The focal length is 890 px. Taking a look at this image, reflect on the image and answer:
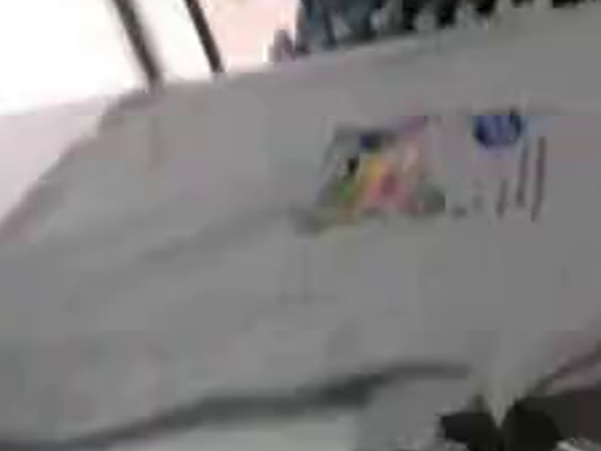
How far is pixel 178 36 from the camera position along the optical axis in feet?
7.93

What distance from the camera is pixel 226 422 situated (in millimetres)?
447

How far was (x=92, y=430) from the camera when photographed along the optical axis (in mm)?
479

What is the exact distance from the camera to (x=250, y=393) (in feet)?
1.46

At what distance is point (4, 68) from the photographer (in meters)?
2.69

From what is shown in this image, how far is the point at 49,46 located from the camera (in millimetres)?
2595

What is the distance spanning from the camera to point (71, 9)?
2511mm
